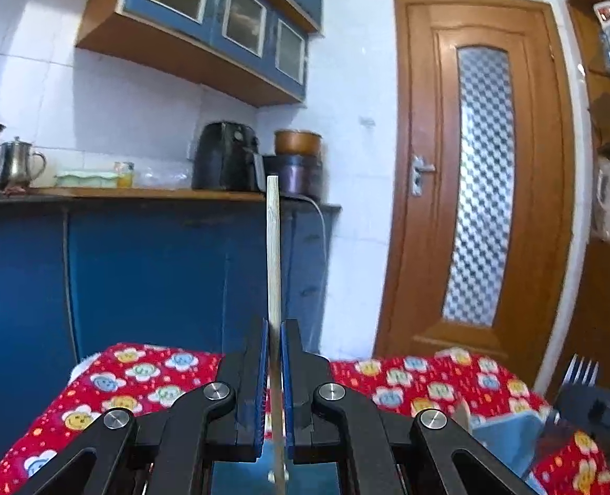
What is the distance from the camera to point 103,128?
932 mm

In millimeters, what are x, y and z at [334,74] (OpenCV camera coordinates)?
(164, -887, 1496)

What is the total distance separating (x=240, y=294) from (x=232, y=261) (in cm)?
12.2

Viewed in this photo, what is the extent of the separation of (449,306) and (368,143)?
0.846m

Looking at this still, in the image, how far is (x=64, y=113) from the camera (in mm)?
782

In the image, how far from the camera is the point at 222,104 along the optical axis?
144.5cm

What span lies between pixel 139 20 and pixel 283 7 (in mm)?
809

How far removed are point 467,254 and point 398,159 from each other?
1.738ft

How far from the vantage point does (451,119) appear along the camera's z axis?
1279mm

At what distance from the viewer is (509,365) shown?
1.237m

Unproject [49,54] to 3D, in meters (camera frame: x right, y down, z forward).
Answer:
(-0.815, -0.636, 0.662)

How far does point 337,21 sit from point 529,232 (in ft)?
4.673

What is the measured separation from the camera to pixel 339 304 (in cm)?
160.3

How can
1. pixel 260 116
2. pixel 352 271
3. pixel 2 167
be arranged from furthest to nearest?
pixel 260 116, pixel 352 271, pixel 2 167

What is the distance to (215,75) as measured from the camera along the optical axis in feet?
3.906

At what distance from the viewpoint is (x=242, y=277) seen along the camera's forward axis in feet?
3.232

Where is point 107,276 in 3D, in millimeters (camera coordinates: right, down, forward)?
(-394, 60, 564)

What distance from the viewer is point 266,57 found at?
122.4 cm

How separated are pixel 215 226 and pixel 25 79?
805 mm

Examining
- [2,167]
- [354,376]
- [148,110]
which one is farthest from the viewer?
[148,110]

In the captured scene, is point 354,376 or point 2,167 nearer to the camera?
point 354,376

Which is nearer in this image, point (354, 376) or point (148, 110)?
point (354, 376)

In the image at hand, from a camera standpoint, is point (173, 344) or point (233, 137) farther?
point (233, 137)
